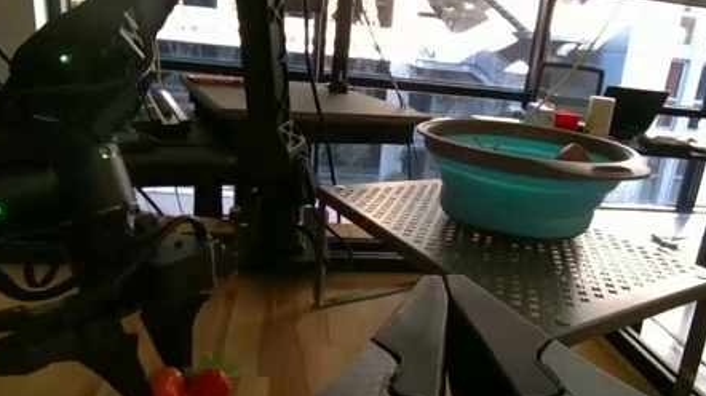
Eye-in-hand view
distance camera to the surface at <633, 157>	43 cm
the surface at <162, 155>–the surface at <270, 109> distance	40 cm
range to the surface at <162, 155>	92 cm
